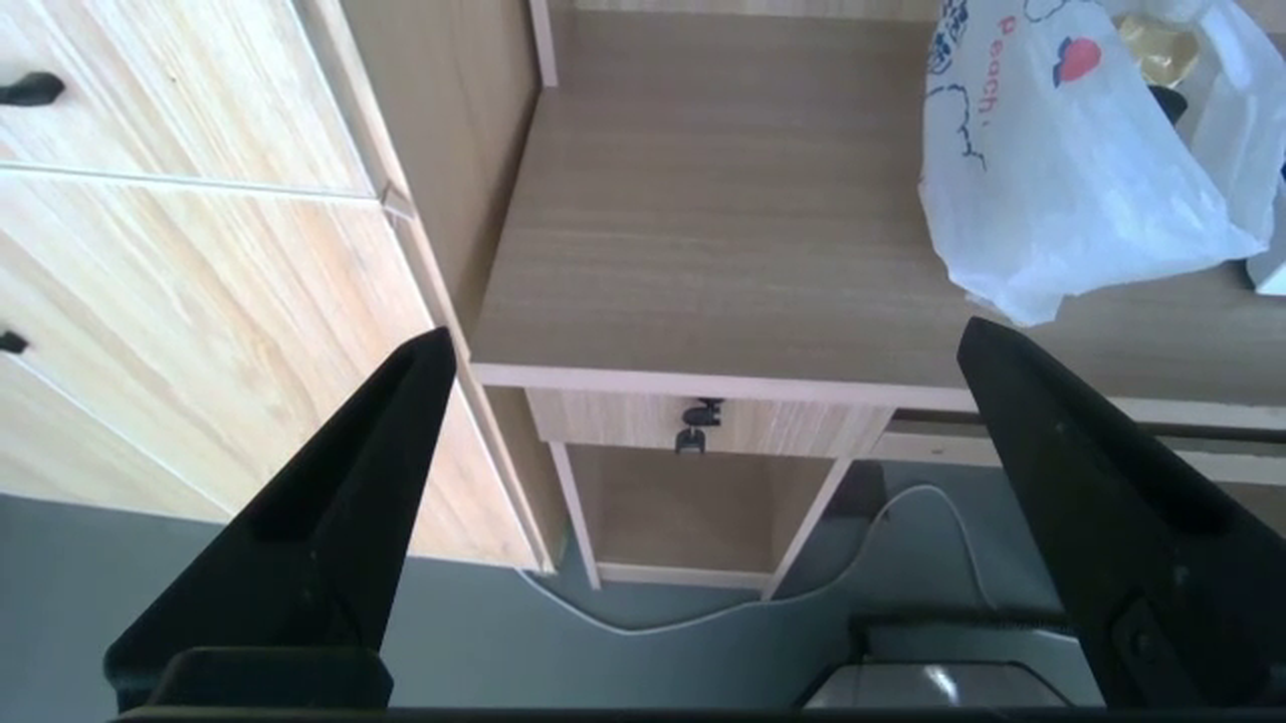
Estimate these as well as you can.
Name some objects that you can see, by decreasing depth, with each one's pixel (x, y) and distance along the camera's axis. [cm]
- wooden cabinet: [51, 448], 86.9 cm
- white plastic bag: [1051, 171], 39.6 cm
- wooden cabinet: [209, 91], 34.7 cm

